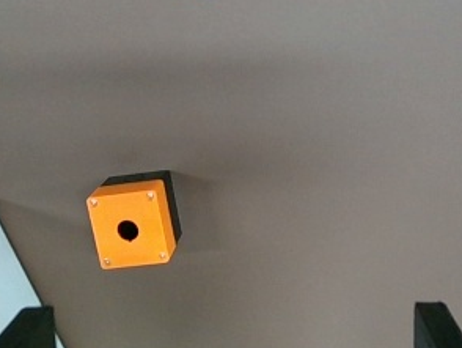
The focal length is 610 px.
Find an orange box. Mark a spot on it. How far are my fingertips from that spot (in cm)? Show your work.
Where the fingertips would meet: at (235, 312), depth ≈ 16.4 cm
Orange box: at (134, 210), depth ≈ 60.5 cm
Ahead = object depth - fingertip depth = 60.5 - 16.4 = 44.1 cm
Right of the fingertips ≈ -13.0 cm
Down from the fingertips ≈ 5.9 cm
Distance = √(ahead² + right² + down²) = √(44.1² + (-13.0)² + 5.9²) = 46.4 cm
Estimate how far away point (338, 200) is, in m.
0.656
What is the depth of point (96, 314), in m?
0.702
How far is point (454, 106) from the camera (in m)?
0.627
